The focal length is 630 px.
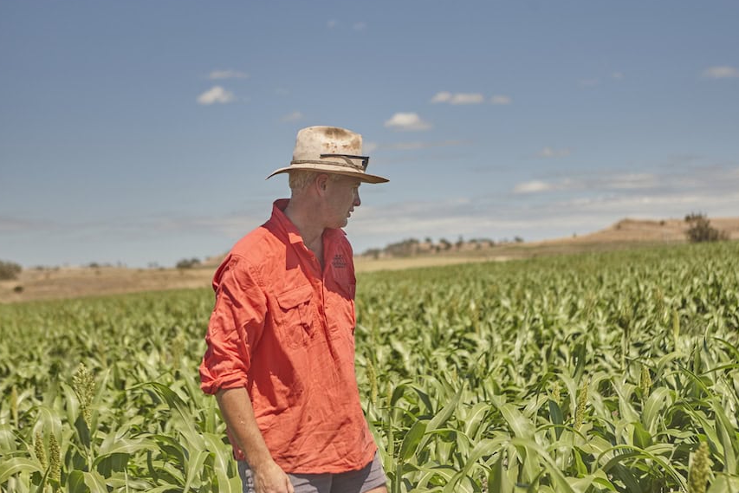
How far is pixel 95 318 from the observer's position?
16325mm

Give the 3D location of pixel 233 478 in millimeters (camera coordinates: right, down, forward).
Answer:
(-747, 1278, 3495)

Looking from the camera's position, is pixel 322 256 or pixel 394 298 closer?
pixel 322 256

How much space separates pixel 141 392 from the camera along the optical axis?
21.7ft

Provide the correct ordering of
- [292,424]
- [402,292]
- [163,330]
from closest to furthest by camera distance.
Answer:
[292,424]
[163,330]
[402,292]

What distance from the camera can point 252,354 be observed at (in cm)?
270

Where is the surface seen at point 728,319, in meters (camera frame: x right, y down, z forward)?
(4.82, 0.98, 8.28)

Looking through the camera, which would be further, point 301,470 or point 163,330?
point 163,330

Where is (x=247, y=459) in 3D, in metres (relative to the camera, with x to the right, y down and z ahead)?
(-0.49, 0.86, 2.55)

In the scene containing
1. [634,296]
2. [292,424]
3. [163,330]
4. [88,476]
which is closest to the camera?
[292,424]

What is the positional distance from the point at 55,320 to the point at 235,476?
16.9 meters

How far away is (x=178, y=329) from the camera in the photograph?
11.0 metres

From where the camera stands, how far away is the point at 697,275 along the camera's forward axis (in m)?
13.4

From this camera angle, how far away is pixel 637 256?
108ft

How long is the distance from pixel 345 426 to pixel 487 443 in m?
0.81

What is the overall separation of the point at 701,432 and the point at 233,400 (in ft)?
9.80

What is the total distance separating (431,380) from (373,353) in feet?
9.12

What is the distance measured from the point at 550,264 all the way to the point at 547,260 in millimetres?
7023

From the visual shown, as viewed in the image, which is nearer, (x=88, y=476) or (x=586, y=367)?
(x=88, y=476)

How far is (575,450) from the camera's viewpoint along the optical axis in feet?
11.0

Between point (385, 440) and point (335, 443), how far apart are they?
1.79 m

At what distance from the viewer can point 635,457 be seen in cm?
332

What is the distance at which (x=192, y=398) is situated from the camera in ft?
19.1
